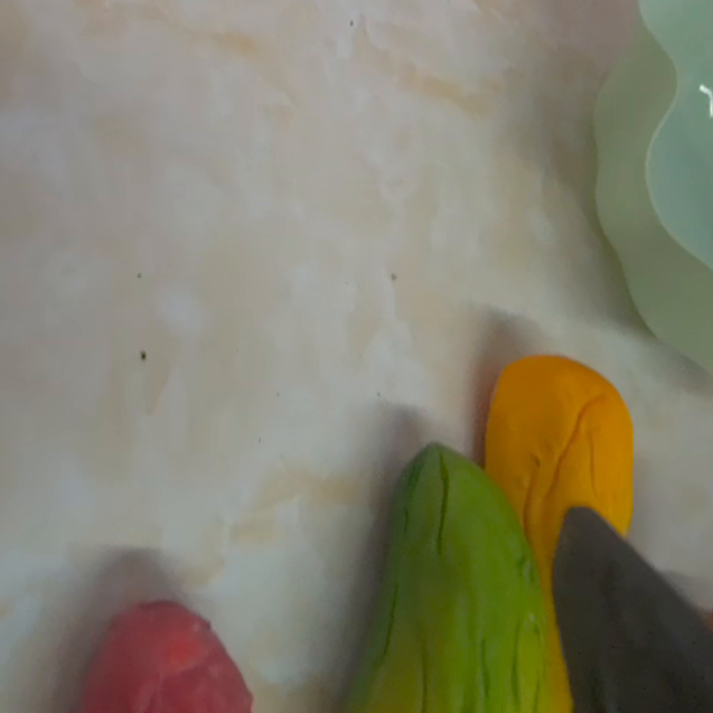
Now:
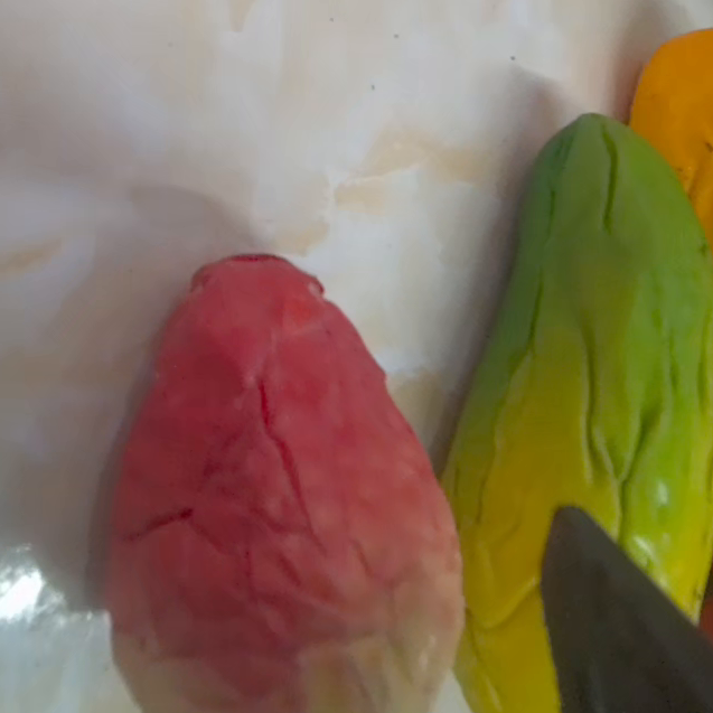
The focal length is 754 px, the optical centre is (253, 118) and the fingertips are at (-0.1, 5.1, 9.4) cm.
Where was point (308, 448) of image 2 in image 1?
out of view
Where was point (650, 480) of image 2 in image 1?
out of view
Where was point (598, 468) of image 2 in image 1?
out of view
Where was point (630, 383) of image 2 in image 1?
[451, 689]
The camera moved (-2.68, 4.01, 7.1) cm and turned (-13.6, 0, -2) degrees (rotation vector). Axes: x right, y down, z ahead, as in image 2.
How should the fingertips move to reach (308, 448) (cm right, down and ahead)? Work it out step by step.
In image 1: out of view, so can't triangulate
Depth ≈ 10.6 cm
Right of the camera ≈ 0.8 cm
Down from the camera ≈ 4.3 cm
From the fingertips = (right, down, depth) - fingertips = (0.8, 4.3, 10.6) - (-0.1, 5.1, 9.4) = (0.9, -0.8, 1.2) cm
Between the fingers? maybe
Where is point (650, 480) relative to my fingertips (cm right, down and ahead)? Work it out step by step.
In image 1: out of view, so can't triangulate
Depth ≈ 14.1 cm
Right of the camera ≈ 7.5 cm
Down from the camera ≈ 6.4 cm
From the fingertips = (right, down, depth) - fingertips = (7.5, 6.4, 14.1) - (-0.1, 5.1, 9.4) = (7.6, 1.3, 4.7) cm
Between the fingers? no
